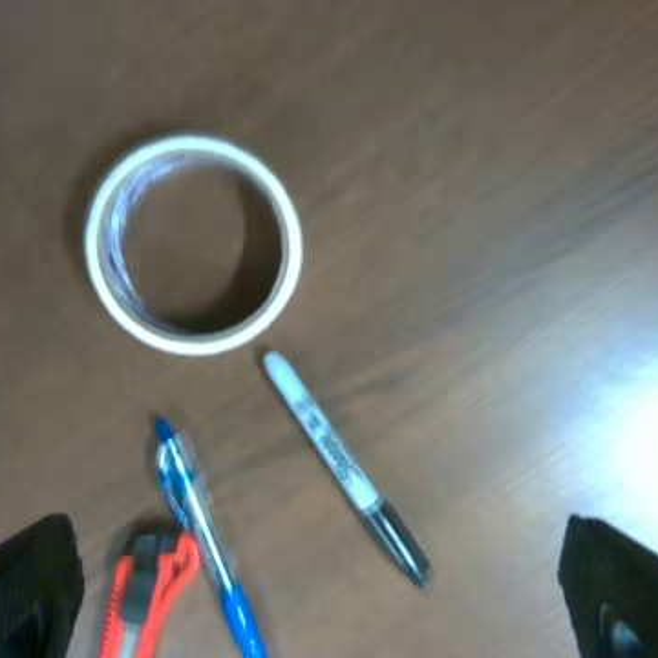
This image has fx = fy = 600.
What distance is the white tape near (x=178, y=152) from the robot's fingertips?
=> 7.9 inches.
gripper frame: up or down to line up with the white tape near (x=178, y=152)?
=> Up.
